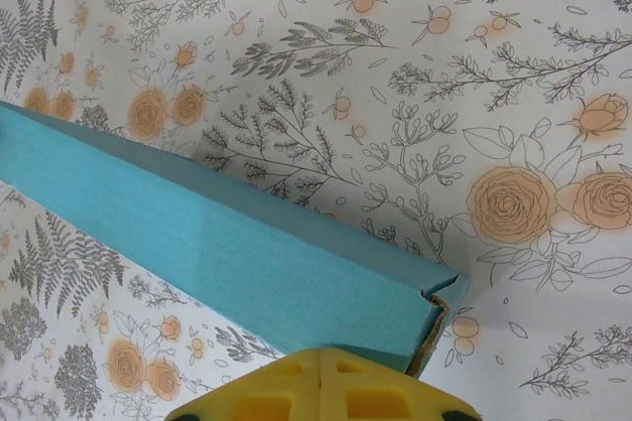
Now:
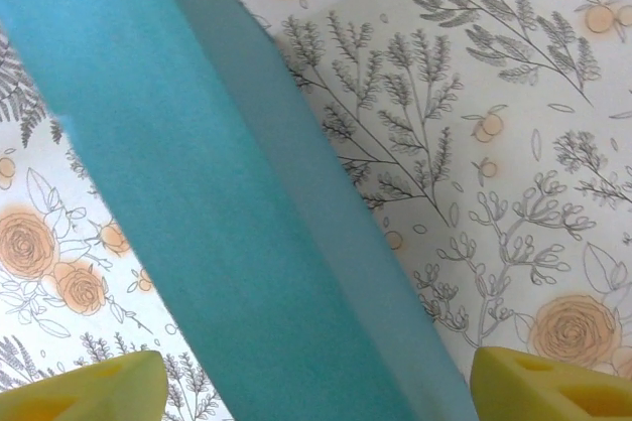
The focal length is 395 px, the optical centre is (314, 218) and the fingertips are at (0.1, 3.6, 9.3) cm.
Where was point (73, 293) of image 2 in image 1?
[161, 386]
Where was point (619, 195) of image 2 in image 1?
[458, 84]
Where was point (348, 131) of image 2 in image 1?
[263, 170]
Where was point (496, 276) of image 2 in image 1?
[415, 199]
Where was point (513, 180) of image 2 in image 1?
[379, 127]
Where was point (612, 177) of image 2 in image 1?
[444, 77]
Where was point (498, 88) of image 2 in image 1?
[332, 81]
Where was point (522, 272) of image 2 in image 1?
[432, 183]
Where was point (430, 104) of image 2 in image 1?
[299, 119]
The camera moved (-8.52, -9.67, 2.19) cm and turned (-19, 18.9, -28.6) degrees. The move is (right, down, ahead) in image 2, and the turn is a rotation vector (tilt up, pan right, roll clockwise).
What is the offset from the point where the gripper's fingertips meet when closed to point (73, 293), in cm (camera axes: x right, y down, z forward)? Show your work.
Same point in image 1: (161, 386)
Lens distortion: small
With the camera's turn undone = (161, 386) rotated by (19, -18.9, 28.6) degrees = (-44, 128)
Disparity in y = 128 − 293 = -165 px
Pixels from centre = 128 − 218 = -90 px
Depth = (focal length × move down − pixels from centre × move ahead) / disparity = (395 × (-9.67) − (-90) × 2.19) / (-165) = (-3819.65 − (-197.1)) / (-165) = -3622.55 / (-165) = 22.0 cm
Right of the camera ≈ -13.7 cm
Down from the camera ≈ 4.2 cm
From the fingertips = (right, down, depth) − fingertips = (-13.7, 4.2, 22.0) − (0.1, 3.6, 9.3) = (-13.8, 0.6, 12.7) cm
Between the fingers? no
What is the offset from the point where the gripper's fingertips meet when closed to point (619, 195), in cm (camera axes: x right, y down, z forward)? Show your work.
Same point in image 1: (458, 84)
Lens distortion: small
With the camera's turn undone = (458, 84) rotated by (19, -18.9, 28.6) degrees = (417, 5)
Disparity in x = 417 − 619 = -202 px
Pixels from centre = 417 − 314 = 103 px
Depth = (focal length × move right − pixels from centre × move ahead) / disparity = (395 × (-8.52) − 103 × 2.19) / (-202) = (-3365.4 − 225.57) / (-202) = -3590.97 / (-202) = 17.8 cm
Right of the camera ≈ 14.0 cm
Down from the camera ≈ -1.0 cm
From the fingertips = (right, down, depth) − fingertips = (14.0, -1.0, 17.8) − (0.1, 3.6, 9.3) = (13.9, -4.6, 8.5) cm
Between the fingers? no
